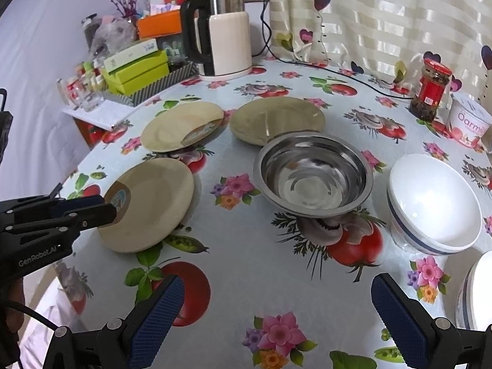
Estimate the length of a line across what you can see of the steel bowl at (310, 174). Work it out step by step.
Real size ≈ 12.7 cm
Edge pixels: (254, 168), (372, 182)
Size in the image = sqrt((372 - 254)^2 + (182 - 168)^2) = 119 px
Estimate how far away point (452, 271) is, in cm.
19.5
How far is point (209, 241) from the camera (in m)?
0.228
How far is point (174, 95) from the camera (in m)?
0.447
